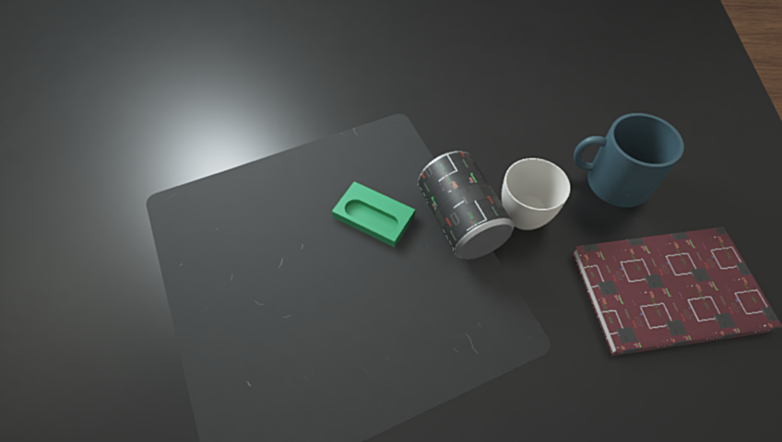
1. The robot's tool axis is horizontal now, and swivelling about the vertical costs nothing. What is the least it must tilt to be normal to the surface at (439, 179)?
~52°
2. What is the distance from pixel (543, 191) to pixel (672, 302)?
~18.9 centimeters
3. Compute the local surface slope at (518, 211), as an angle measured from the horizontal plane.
~87°
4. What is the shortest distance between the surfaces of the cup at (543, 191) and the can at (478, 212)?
~0.7 centimeters
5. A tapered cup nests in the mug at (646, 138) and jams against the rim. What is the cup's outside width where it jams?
~7.5 centimeters
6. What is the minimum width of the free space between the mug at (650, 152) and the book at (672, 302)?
~5.1 centimeters
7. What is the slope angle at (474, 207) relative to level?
~10°
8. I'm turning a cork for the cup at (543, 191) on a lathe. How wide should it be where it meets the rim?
~7.1 centimeters
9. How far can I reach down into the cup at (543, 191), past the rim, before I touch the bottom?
~5.8 centimeters
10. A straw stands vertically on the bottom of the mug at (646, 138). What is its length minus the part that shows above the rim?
~7.9 centimeters
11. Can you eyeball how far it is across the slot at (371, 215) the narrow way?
~2.6 centimeters
